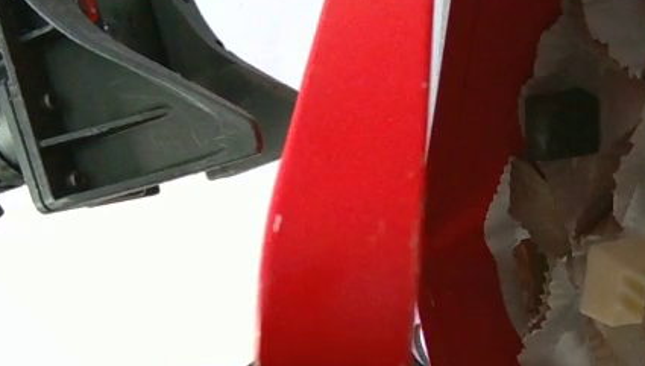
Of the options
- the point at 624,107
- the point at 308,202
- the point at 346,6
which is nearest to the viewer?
the point at 308,202

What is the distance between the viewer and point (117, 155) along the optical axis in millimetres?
242

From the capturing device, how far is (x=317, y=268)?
2.53 inches

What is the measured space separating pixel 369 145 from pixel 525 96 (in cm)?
21.2

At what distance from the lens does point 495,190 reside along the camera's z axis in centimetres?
31.0

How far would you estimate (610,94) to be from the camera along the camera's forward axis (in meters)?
0.240

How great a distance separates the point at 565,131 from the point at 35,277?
2.030 ft

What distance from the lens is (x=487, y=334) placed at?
0.322 metres

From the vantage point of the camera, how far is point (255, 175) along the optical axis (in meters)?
0.667

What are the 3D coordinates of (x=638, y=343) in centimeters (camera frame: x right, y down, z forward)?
(10.4, 5.3, 20.7)

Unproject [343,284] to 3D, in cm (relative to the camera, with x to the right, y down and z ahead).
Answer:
(0.2, 1.0, 6.4)

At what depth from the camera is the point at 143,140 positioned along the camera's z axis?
239 millimetres

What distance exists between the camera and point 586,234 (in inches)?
9.25

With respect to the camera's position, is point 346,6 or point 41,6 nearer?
point 346,6

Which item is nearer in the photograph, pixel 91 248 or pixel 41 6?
pixel 41 6

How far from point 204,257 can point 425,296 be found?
0.419 meters

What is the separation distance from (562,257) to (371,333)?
22.1 centimetres

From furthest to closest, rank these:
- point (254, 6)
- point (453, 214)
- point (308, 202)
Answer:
point (254, 6)
point (453, 214)
point (308, 202)

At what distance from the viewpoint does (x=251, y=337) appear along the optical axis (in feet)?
2.573

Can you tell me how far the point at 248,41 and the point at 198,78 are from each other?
0.280 metres

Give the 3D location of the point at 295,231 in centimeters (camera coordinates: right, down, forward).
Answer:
(-0.3, 0.5, 6.6)

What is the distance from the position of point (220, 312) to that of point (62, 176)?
0.540 meters

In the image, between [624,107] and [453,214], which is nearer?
[624,107]
